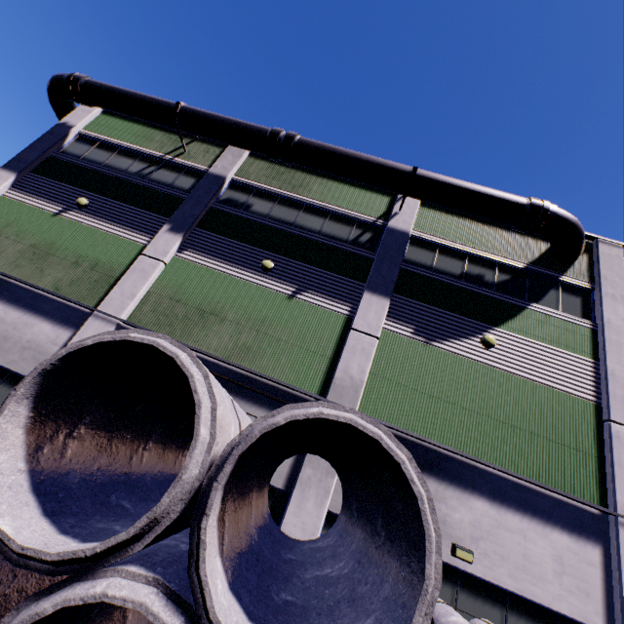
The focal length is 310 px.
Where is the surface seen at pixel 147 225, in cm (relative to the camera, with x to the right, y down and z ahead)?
(-643, -338, 1221)

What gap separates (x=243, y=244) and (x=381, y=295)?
5.56 m

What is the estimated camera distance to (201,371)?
10.4ft

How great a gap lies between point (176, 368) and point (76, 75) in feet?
55.8

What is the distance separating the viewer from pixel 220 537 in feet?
9.41

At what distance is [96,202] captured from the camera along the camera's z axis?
12.7m

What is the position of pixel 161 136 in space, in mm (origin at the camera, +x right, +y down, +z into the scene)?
(-7114, -8265, 14734)

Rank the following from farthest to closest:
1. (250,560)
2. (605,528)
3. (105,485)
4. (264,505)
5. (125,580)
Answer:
(605,528)
(264,505)
(105,485)
(250,560)
(125,580)

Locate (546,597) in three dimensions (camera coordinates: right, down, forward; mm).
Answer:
(5560, 6763, 7398)

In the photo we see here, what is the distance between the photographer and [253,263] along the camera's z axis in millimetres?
11555

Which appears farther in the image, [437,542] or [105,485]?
[105,485]

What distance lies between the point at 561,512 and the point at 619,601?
1855 mm

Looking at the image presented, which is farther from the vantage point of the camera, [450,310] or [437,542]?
[450,310]

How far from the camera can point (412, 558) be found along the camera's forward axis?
269cm

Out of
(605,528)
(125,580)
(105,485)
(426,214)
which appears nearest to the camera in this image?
(125,580)

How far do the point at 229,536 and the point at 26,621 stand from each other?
155cm

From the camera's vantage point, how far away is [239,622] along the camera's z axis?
8.05 feet

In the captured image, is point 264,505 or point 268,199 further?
point 268,199

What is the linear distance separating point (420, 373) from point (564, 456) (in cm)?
441

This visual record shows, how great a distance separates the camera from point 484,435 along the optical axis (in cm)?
904

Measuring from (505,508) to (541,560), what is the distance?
124cm

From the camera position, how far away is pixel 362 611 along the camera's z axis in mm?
2943

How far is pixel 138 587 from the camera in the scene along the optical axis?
2.36 metres
